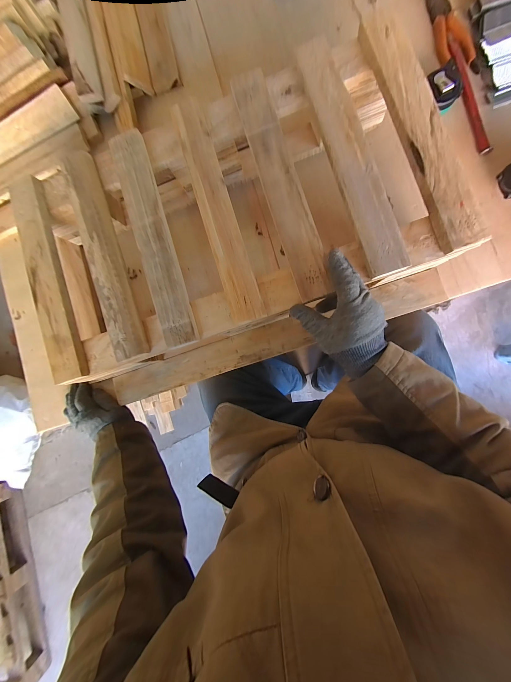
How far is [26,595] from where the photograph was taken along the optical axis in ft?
3.775

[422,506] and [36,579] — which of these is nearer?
[422,506]

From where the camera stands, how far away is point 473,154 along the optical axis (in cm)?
40.1

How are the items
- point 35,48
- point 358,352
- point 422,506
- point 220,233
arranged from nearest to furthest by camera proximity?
point 422,506 < point 358,352 < point 220,233 < point 35,48

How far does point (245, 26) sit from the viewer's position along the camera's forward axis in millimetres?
479

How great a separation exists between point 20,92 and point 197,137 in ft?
1.636

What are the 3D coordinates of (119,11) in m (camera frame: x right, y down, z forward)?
(-0.279, -0.680, 0.481)

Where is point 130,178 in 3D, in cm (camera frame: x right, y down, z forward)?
(-19.0, -25.0, 36.4)

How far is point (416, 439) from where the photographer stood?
29.5 centimetres

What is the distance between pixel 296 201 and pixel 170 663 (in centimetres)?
46.0

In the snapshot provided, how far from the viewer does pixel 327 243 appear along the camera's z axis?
44.9 cm

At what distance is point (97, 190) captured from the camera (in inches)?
15.18

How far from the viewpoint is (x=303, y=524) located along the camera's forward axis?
21.8 cm

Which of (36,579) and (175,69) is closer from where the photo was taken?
(175,69)

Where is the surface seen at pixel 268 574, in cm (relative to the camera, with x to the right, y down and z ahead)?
(1.0, 16.5, 17.2)

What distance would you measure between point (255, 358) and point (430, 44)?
658 mm

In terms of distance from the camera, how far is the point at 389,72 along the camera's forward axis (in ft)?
0.999

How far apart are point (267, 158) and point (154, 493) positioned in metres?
0.550

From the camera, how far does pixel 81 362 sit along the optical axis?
375 mm

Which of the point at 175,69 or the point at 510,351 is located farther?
the point at 510,351

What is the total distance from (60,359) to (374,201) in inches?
19.97

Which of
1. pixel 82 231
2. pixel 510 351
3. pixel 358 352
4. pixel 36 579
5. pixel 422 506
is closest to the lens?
pixel 422 506

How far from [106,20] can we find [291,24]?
38.1cm
